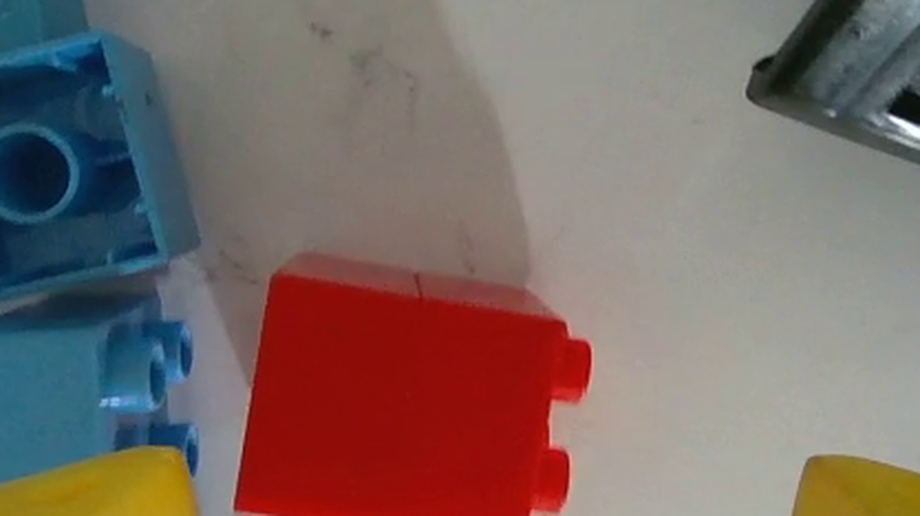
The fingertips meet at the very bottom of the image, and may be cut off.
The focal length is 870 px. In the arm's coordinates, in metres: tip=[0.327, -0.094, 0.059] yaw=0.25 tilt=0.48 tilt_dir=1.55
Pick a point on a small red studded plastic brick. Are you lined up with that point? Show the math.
Small red studded plastic brick: at (413, 406)
Spot straight below the gripper: (477, 448)
Error right in the picture ≈ -0.009 m
Error up in the picture ≈ 0.005 m
Picture right, in the arm's axes = (cos(yaw), sin(yaw)) = (cos(0.25), sin(0.25)) = (0.969, 0.247)
Picture up, in the arm's axes = (-sin(yaw), cos(yaw)) = (-0.247, 0.969)
Move = error right × picture right + error up × picture up = -0.009 × (0.969, 0.247) + 0.005 × (-0.247, 0.969) = (-0.010, 0.003) m
Goal = tip + move = (0.327, -0.094) + (-0.010, 0.003) = (0.317, -0.091) m
Length of the move = √((-0.010)² + 0.003²) = 0.010 m
Lined up (within 0.02 m)? 0.010 < 0.02, so yes
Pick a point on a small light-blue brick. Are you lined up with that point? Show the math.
Small light-blue brick: at (60, 378)
Spot straight below the gripper: (477, 448)
Error right in the picture ≈ -0.053 m
Error up in the picture ≈ 0.010 m
Picture right, in the arm's axes = (cos(yaw), sin(yaw)) = (cos(0.25), sin(0.25)) = (0.969, 0.247)
Picture up, in the arm's axes = (-sin(yaw), cos(yaw)) = (-0.247, 0.969)
Move = error right × picture right + error up × picture up = -0.053 × (0.969, 0.247) + 0.010 × (-0.247, 0.969) = (-0.054, -0.003) m
Goal = tip + move = (0.327, -0.094) + (-0.054, -0.003) = (0.273, -0.097) m
Length of the move = √((-0.054)² + (-0.003)²) = 0.054 m
Lined up (within 0.02 m)? 0.054 ≥ 0.02, so no
